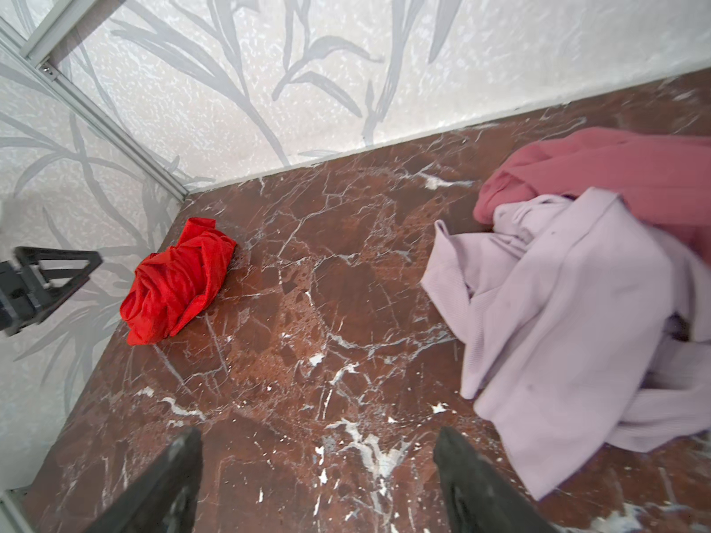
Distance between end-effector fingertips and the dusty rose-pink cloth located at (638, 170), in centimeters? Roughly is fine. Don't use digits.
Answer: Thirty-three centimetres
